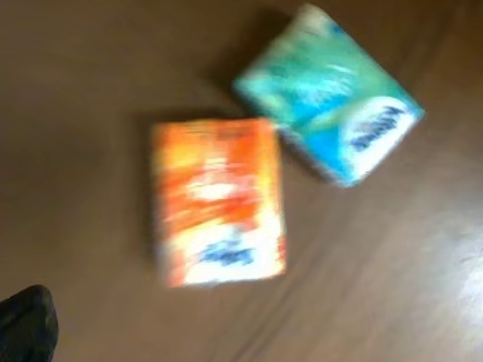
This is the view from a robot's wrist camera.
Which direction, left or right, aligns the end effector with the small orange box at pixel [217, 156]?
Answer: Left
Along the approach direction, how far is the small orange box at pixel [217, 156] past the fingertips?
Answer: ~11.2 cm
